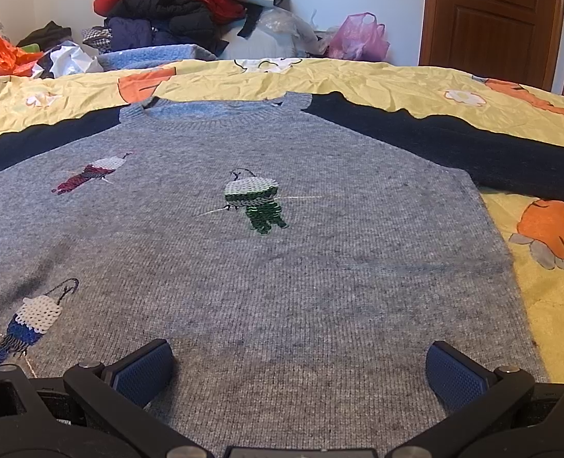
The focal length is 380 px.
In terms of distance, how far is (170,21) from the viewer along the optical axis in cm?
138.2

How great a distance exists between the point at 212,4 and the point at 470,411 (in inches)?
70.32

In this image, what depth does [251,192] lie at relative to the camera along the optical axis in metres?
0.242

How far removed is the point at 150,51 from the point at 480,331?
87.0 cm

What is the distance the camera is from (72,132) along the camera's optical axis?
35.9cm

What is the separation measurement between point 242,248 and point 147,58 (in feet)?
2.478

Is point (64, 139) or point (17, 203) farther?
point (64, 139)

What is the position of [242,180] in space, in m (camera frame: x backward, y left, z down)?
(-0.256, 0.027, -0.032)

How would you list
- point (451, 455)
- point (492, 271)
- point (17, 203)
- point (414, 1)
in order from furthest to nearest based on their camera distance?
point (414, 1) > point (17, 203) > point (492, 271) > point (451, 455)

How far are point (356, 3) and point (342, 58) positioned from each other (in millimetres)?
481

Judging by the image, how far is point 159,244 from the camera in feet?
0.650

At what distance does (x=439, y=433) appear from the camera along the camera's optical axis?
5.9 centimetres

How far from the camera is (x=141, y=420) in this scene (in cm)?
6.4

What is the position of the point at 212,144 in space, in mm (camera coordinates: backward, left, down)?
(-316, 59, -72)

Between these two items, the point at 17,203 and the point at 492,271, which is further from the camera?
the point at 17,203

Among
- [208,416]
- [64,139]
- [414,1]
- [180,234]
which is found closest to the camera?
[208,416]

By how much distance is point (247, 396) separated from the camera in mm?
125

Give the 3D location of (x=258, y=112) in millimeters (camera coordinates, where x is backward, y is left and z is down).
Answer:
(-368, 24, -115)

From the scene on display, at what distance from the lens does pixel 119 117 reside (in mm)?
382

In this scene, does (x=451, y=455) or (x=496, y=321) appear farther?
(x=496, y=321)

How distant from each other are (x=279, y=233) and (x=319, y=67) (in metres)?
0.401

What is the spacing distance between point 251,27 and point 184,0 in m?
0.369

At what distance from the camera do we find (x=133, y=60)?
778mm
